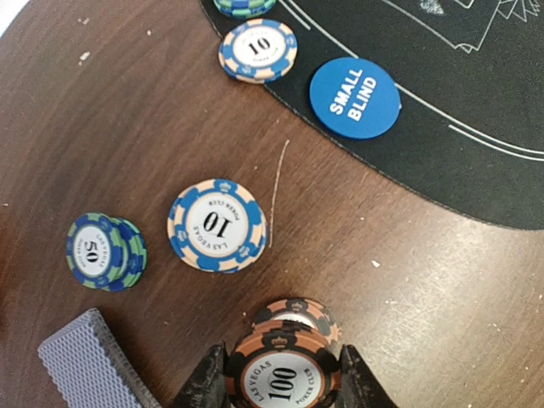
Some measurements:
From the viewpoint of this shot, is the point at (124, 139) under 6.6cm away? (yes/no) No
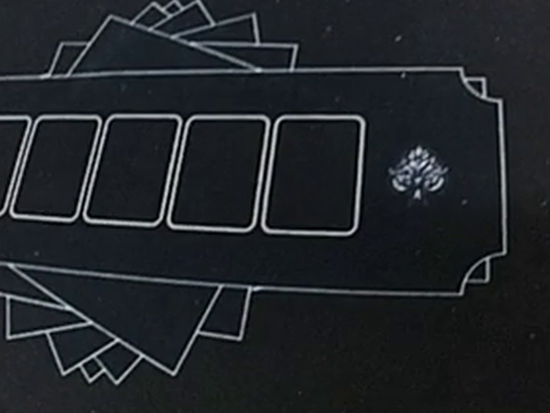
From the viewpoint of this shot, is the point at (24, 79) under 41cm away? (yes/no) Yes
